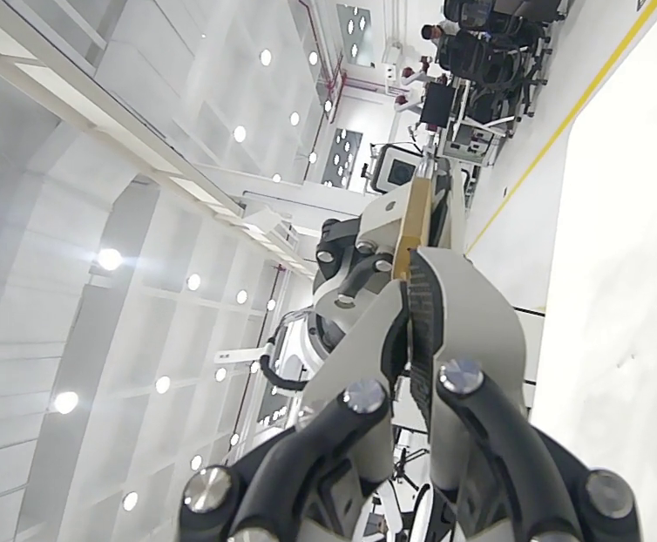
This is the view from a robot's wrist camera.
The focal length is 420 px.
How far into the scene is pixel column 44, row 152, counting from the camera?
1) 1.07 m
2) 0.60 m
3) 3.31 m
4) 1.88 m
3) 3.31 m
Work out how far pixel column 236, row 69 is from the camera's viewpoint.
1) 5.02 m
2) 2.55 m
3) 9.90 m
1) 5.02 m
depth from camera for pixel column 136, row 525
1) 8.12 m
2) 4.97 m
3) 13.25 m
2) 4.97 m
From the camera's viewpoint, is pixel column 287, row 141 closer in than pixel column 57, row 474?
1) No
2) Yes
1) No
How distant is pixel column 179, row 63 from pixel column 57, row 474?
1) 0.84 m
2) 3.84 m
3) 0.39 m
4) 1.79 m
2) 3.84 m
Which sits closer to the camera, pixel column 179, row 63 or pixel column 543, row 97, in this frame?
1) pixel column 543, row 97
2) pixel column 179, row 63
1) pixel column 543, row 97
